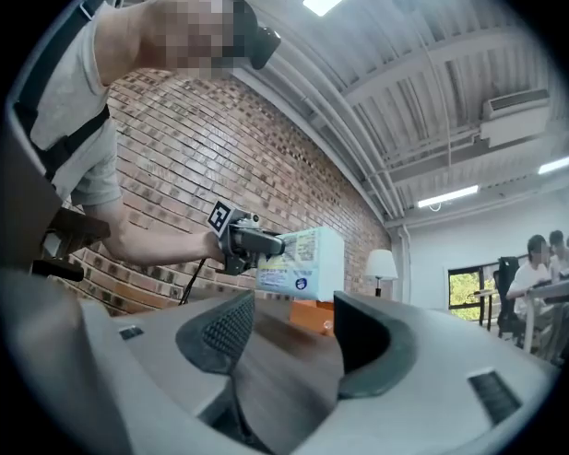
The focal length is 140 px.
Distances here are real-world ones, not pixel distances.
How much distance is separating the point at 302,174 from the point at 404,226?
117.78 inches

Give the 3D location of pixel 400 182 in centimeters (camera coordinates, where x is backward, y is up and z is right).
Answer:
(-191.4, 77.3, 200.9)

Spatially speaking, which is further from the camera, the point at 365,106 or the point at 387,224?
the point at 387,224

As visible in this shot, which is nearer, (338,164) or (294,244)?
(294,244)

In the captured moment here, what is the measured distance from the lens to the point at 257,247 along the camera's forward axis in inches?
8.68

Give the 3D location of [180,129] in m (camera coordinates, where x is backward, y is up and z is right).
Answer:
(-0.574, 0.541, -0.585)

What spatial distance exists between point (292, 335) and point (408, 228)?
408.4cm

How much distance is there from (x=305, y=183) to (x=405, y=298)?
338.2 cm

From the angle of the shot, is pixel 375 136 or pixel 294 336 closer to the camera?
pixel 294 336

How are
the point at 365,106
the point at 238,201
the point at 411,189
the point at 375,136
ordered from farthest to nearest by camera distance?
1. the point at 411,189
2. the point at 375,136
3. the point at 365,106
4. the point at 238,201

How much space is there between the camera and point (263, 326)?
25.4 centimetres

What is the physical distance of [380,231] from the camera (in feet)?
8.512

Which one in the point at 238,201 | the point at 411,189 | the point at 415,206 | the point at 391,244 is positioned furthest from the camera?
the point at 391,244

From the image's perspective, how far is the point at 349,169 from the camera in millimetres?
2042

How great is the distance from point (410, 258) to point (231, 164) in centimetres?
393.9

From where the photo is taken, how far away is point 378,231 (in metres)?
2.493

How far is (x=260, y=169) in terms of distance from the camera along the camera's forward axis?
0.885 metres

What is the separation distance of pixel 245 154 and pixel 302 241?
85.5cm

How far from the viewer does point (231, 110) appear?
0.795m

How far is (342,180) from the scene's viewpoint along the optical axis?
1708 millimetres

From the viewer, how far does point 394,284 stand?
8.761ft

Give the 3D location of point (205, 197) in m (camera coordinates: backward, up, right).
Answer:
(-0.642, 0.149, -0.399)

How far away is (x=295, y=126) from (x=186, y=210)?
1318mm
